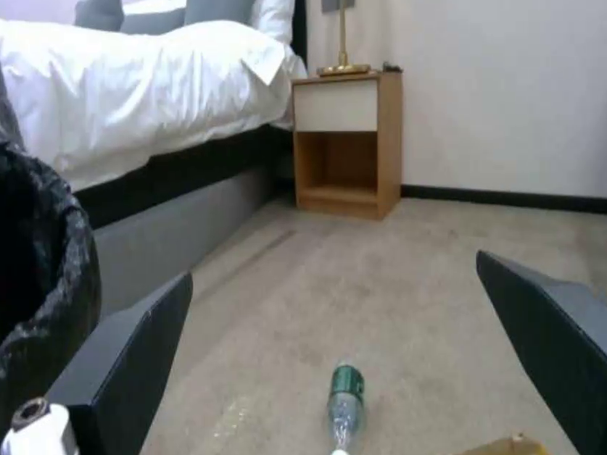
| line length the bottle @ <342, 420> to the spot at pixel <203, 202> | 0.84 meters |
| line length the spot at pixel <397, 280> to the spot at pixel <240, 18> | 1.09 meters |
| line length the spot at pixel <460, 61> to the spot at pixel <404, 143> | 0.34 meters |
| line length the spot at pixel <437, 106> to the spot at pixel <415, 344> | 1.04 meters |
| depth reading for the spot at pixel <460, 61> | 1.47 meters |
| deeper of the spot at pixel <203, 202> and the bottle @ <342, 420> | the spot at pixel <203, 202> |
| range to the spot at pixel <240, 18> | 1.54 meters |
